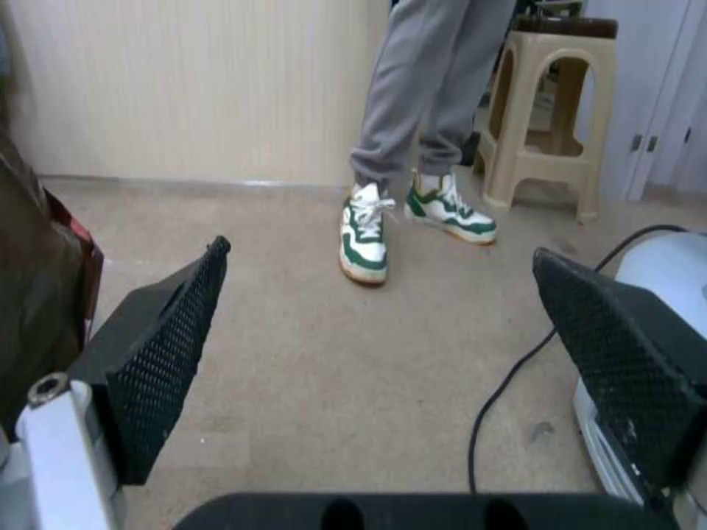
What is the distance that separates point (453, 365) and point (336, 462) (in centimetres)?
26.8

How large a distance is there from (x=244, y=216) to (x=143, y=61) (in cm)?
47.5

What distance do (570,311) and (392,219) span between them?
1.003 m

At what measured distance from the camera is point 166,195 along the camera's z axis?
1.137 m

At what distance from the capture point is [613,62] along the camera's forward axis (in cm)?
103.7

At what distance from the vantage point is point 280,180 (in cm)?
124.0

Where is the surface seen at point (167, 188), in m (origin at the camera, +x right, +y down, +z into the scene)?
(-0.617, -0.190, 1.175)

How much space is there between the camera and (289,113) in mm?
1164

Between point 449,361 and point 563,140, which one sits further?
point 563,140

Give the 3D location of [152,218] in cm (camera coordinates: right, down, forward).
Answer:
(-57.7, -10.0, 101.4)

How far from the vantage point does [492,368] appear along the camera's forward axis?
65.9 cm

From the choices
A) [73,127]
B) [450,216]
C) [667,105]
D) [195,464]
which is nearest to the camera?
[195,464]

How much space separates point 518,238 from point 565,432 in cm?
58.4

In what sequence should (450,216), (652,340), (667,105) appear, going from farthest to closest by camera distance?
(667,105)
(450,216)
(652,340)

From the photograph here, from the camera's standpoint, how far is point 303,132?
3.896 feet

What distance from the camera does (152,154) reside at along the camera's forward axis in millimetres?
1183

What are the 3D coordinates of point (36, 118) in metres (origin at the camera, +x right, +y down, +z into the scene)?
(-1.007, -0.349, 1.123)

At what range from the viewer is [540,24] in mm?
1045

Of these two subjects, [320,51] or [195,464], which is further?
[320,51]

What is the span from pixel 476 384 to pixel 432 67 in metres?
0.507

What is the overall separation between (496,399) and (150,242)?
85.3 cm

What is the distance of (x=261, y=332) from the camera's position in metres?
0.698

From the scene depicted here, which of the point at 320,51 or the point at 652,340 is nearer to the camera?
the point at 652,340
